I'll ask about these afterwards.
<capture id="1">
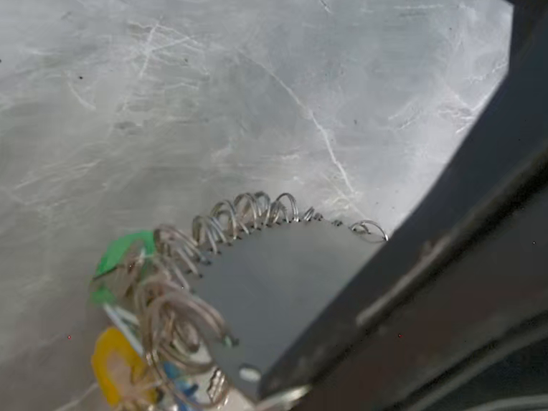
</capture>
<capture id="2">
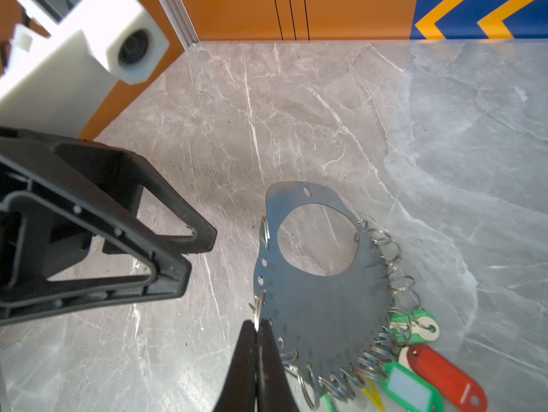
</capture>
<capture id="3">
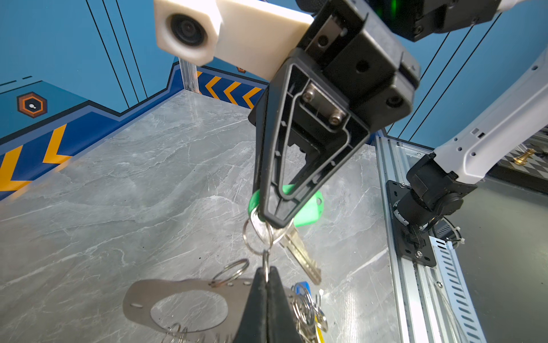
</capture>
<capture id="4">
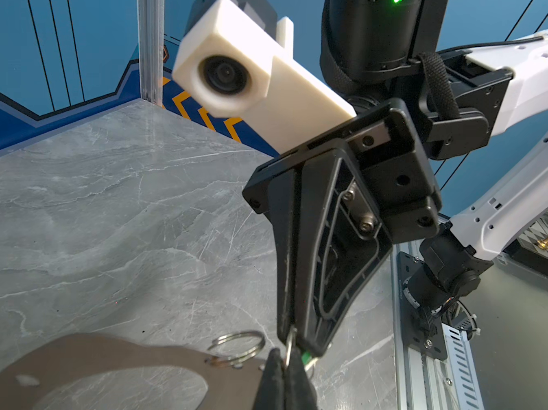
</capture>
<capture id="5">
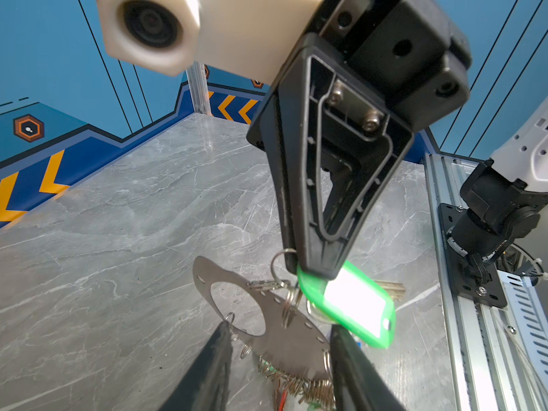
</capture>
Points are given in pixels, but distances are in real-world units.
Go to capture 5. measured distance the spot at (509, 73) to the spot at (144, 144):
86.2 cm
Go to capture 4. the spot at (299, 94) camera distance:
13.2 cm
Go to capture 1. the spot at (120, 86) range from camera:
23.4 cm
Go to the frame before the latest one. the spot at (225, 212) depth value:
52.4 cm
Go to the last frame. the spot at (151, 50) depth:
9.3 cm
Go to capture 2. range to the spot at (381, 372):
18.0 cm
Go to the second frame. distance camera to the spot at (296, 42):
49.9 cm
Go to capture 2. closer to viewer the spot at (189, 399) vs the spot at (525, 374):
The spot at (525, 374)
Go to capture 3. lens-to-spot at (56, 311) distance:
25.9 cm
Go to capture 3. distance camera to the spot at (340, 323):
29.0 cm
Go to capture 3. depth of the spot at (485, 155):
28.7 cm
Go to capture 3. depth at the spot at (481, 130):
28.8 cm
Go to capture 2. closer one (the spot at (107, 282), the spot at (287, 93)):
The spot at (107, 282)
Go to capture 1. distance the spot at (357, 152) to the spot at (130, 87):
12.0 cm
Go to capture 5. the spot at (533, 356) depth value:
28.3 cm
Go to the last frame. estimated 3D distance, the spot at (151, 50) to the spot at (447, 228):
50.5 cm
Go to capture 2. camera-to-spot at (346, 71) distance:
39.7 cm
